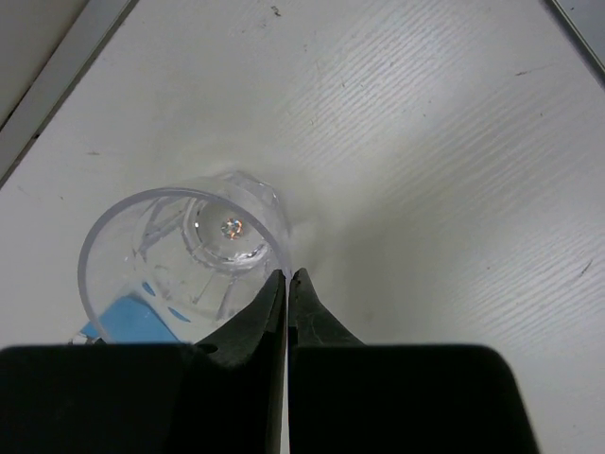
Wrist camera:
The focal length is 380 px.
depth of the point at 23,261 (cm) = 28.8
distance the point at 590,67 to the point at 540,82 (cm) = 2.1
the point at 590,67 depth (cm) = 17.5
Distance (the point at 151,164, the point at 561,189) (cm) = 23.7
